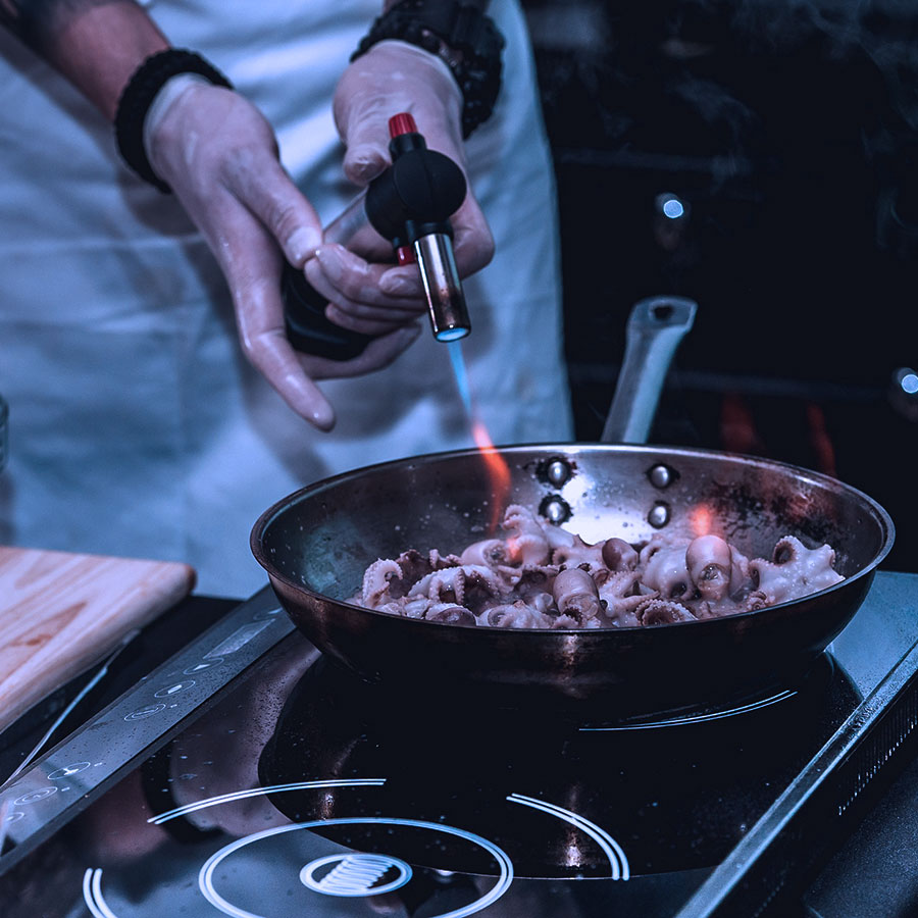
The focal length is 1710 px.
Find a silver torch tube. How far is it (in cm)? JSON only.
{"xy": [442, 287], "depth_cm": 75.3}
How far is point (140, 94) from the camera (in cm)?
98.6
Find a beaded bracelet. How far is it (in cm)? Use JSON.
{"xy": [145, 99], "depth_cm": 98.8}
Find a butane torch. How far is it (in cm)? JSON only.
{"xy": [410, 237], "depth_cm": 75.8}
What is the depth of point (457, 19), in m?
1.004
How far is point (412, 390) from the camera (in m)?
1.163
